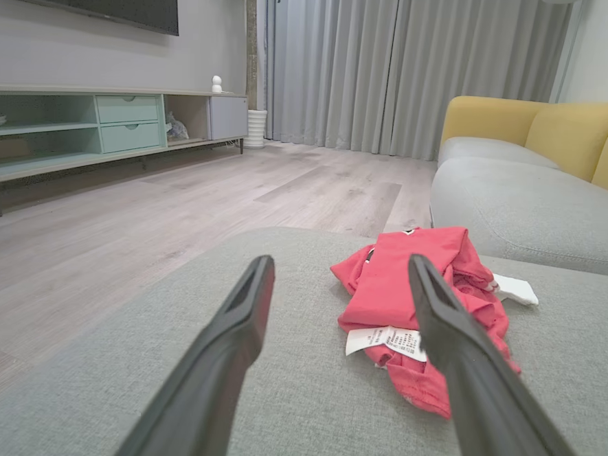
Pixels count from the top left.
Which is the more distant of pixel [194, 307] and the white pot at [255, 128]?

the white pot at [255, 128]

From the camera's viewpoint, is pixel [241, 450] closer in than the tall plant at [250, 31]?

yes

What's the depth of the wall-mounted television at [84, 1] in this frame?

roughly 6 feet

